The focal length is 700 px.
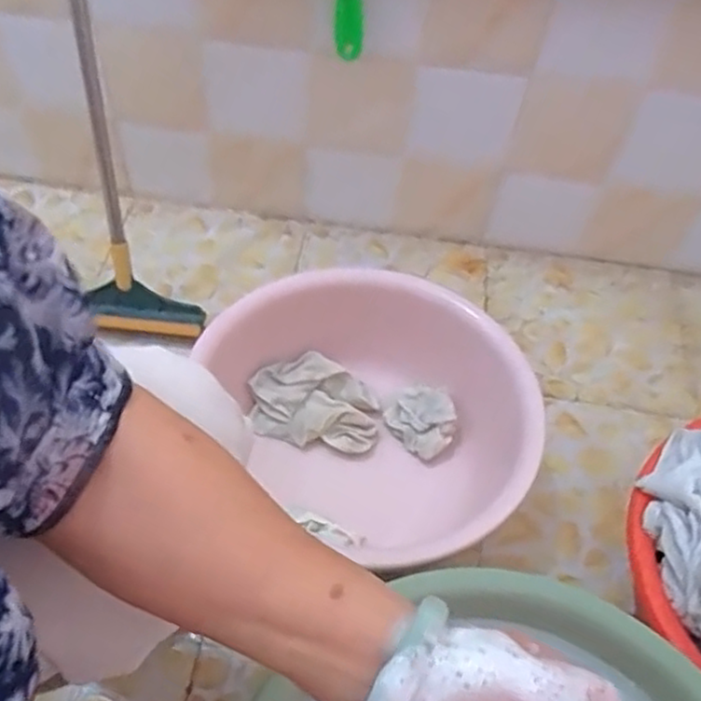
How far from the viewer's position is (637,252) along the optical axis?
45.07 inches

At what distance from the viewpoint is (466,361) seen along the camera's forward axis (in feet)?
2.834

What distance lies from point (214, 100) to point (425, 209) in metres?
0.361

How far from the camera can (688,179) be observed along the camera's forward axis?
1014 millimetres

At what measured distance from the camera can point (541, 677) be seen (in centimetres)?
31.1

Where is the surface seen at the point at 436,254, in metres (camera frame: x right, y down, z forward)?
(0.139, -0.153, 1.164)

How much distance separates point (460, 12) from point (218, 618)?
2.652 feet

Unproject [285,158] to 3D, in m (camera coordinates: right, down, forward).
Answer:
(-0.100, -0.290, 1.084)

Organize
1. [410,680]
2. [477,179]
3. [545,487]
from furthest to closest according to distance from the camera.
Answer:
[477,179] → [545,487] → [410,680]

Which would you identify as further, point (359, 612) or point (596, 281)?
point (596, 281)

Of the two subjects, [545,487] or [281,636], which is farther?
[545,487]

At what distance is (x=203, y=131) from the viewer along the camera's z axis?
42.48 inches

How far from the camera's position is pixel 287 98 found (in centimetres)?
101.2

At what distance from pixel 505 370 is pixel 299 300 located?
0.878 feet

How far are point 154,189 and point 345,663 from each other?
0.984 m

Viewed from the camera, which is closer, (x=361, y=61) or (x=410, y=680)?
(x=410, y=680)

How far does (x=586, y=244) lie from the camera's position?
3.729 ft

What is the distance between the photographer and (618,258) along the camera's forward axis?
1160 mm

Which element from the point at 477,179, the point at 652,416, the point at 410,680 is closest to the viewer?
the point at 410,680

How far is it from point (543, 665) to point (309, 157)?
88.2cm

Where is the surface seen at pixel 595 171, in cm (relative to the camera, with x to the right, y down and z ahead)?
(34.8, -25.2, 104.1)

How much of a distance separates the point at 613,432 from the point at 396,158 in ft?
1.680

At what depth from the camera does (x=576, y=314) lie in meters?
1.088
